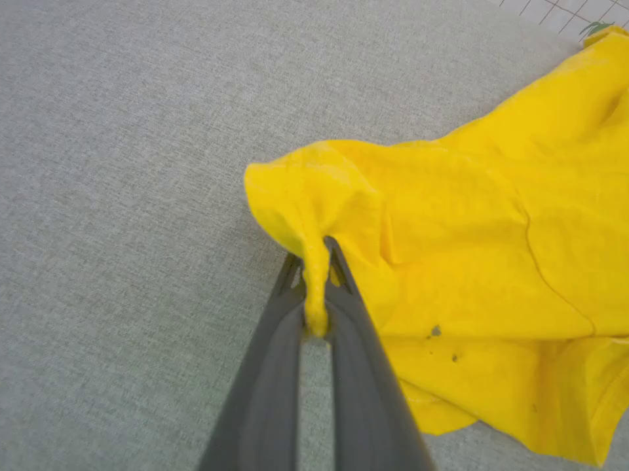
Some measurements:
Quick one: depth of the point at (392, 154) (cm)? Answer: 15.6cm
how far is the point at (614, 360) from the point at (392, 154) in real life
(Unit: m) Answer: 0.139m
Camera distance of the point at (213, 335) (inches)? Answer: 5.2in
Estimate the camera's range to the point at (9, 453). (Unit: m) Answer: 0.110m
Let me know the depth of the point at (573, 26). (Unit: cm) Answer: 66.7cm
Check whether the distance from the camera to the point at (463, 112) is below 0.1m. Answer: No
